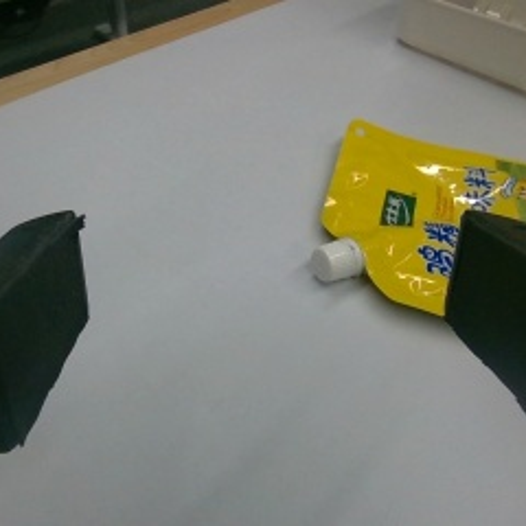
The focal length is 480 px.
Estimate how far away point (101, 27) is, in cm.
190.1
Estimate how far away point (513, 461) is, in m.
0.199
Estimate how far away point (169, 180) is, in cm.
31.0
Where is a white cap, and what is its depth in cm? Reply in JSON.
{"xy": [338, 261], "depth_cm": 24.6}
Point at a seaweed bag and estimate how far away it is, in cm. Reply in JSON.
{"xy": [406, 183], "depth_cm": 30.5}
